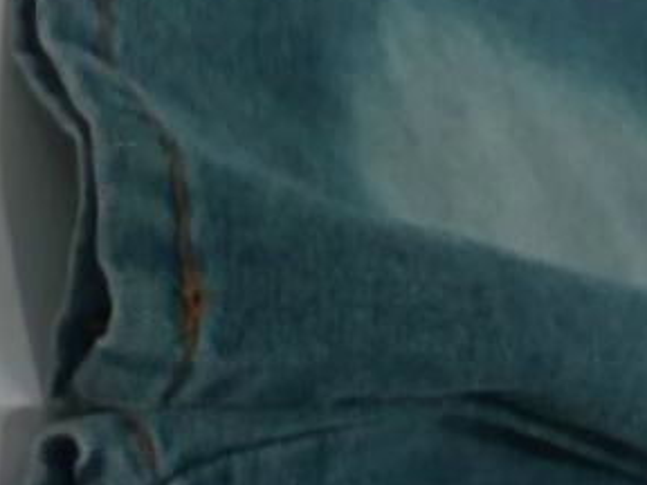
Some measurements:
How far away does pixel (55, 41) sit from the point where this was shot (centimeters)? around 23.0 cm
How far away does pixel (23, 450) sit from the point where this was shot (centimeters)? around 21.1 cm
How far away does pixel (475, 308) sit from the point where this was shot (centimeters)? around 24.3 cm
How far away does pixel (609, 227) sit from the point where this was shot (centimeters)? around 35.3 cm
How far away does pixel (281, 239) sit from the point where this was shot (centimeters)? around 22.2 cm
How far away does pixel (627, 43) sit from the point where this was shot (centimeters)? around 39.2 cm
